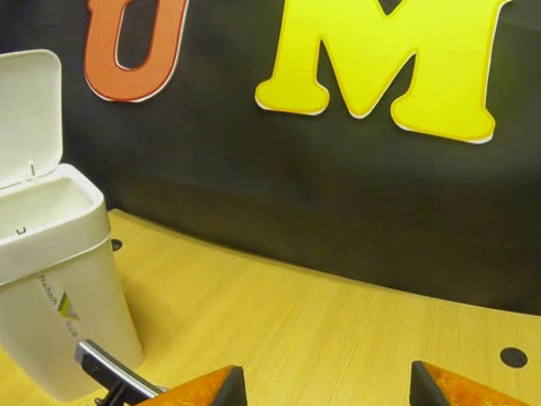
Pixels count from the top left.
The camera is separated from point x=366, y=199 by 53 cm.
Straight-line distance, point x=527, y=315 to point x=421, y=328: 24 cm.
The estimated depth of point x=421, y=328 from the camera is 51 cm.
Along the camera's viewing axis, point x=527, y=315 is 51 cm out.
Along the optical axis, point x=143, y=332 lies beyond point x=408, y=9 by 12 cm.
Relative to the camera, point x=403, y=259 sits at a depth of 56 cm.
